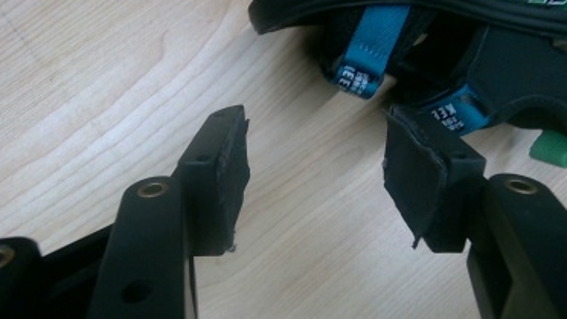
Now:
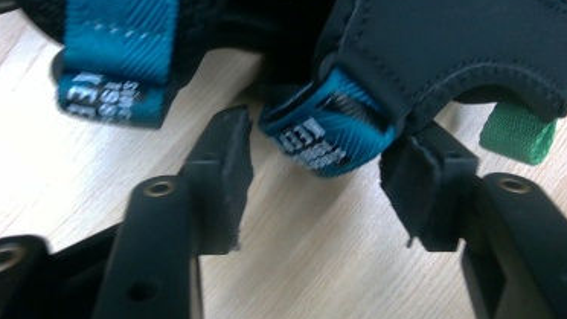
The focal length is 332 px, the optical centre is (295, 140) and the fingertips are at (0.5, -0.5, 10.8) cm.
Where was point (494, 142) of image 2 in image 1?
[540, 153]
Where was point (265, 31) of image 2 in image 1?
[409, 71]
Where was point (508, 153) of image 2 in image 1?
[548, 160]
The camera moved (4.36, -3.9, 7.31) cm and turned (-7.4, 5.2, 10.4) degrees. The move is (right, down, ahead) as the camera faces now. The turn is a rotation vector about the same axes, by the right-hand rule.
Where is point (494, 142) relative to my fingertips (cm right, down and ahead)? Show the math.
Same point in image 1: (540, 153)
Lens distortion: small
Corrected for the turn = (540, 153) rotated by (7.4, -5.2, -10.4) degrees = (493, 71)
Parallax in y = 71 - 142 = -71 px
Pixels from centre = 71 - 140 = -69 px
Depth = (focal length * move down - pixels from centre * move ahead) / parallax = (332 * (-3.9) - (-69) * 7.31) / (-71) = (-1294.8 - (-504.39)) / (-71) = -790.41 / (-71) = 11.1 cm
Right of the camera = (x - centre x) * depth / focal length = (494 - 295) * 11.1 / 332 = 6.7 cm
Down from the camera = (y - centre y) * depth / focal length = (142 - 140) * 11.1 / 332 = 0.1 cm
From the fingertips = (right, down, depth) - fingertips = (6.7, 0.1, 11.1) - (0.5, -0.5, 10.8) = (6.2, 0.6, 0.3) cm
Between the fingers? no
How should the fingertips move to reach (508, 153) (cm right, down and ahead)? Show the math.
Same point in image 1: (548, 160)
Lens distortion: small
Corrected for the turn = (548, 160) rotated by (7.4, -5.2, -10.4) degrees = (501, 76)
Parallax in y = 76 - 153 = -77 px
Pixels from centre = 76 - 140 = -64 px
Depth = (focal length * move down - pixels from centre * move ahead) / parallax = (332 * (-3.9) - (-64) * 7.31) / (-77) = (-1294.8 - (-467.84)) / (-77) = -826.96 / (-77) = 10.7 cm
Right of the camera = (x - centre x) * depth / focal length = (508 - 295) * 10.7 / 332 = 6.9 cm
Down from the camera = (y - centre y) * depth / focal length = (153 - 140) * 10.7 / 332 = 0.4 cm
From the fingertips = (right, down, depth) - fingertips = (6.9, 0.4, 10.7) - (0.5, -0.5, 10.8) = (6.4, 0.9, -0.1) cm
Between the fingers? no
